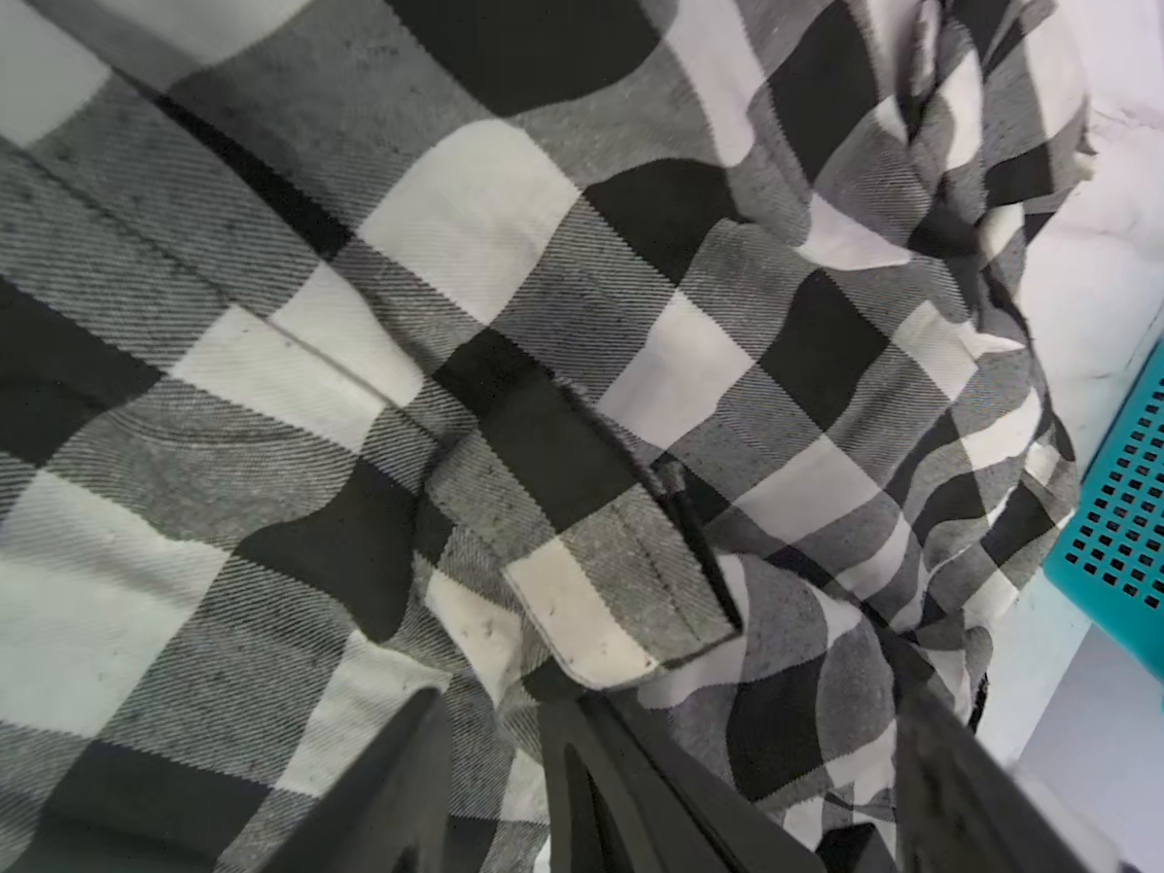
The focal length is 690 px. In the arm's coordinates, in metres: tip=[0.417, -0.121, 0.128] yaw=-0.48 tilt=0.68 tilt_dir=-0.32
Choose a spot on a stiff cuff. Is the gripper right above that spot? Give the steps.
Stiff cuff: at (621, 582)
Where the gripper would land: (425, 444)
Error right in the image ~ 0.025 m
Error up in the image ~ -0.023 m
Image right, in the arm's axes = (cos(yaw), sin(yaw)) = (cos(-0.48), sin(-0.48)) = (0.887, -0.462)
Image up, in the arm's axes = (-sin(yaw), cos(yaw)) = (0.462, 0.887)
Move = error right * image right + error up * image up = 0.025 * (0.887, -0.462) + (-0.023) * (0.462, 0.887) = (0.012, -0.032) m
Target = tip + move = (0.417, -0.121) + (0.012, -0.032) = (0.429, -0.153) m
Length of the move = sqrt(0.012**2 + (-0.032)**2) = 0.034 m
Lined up (within 0.02 m)? 0.034 >= 0.02, so no
